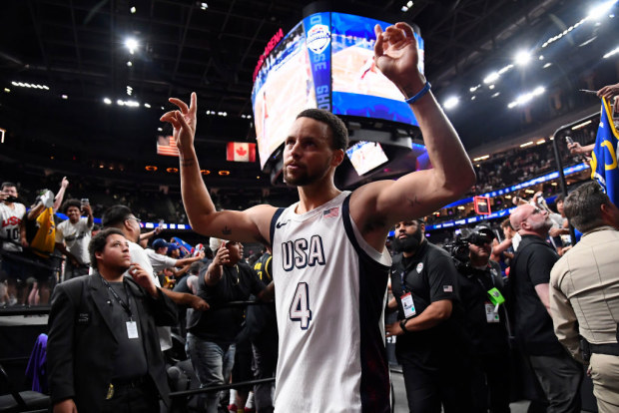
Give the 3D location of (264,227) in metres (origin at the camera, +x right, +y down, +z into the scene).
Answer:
(-0.22, 0.10, 1.86)

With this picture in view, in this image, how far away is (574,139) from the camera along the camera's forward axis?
77.2ft

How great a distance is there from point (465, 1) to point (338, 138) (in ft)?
47.3

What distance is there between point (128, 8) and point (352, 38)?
8.92 metres

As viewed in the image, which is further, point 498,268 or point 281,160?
point 281,160

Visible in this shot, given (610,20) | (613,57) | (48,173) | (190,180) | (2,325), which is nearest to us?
(190,180)

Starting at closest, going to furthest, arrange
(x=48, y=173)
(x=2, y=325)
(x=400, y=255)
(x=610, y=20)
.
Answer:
(x=400, y=255), (x=2, y=325), (x=610, y=20), (x=48, y=173)

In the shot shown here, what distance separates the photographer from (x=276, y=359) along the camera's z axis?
398 centimetres

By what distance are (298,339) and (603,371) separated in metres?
2.00

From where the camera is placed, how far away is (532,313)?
3.38 meters

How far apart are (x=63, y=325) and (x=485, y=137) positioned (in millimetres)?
31842

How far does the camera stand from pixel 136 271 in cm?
301

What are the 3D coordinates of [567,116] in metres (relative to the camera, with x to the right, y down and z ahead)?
(15.82, -5.54, 23.77)

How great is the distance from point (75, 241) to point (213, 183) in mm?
26430

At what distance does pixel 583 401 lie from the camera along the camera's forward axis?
4.38 metres

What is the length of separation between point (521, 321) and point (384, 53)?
3.05m

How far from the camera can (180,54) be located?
56.2ft

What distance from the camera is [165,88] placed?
2102 centimetres

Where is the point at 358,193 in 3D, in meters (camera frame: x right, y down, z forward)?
(0.20, -0.06, 1.59)

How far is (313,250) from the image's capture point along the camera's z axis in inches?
61.5

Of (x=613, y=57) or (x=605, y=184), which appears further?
(x=613, y=57)

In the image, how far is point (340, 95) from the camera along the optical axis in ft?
28.6
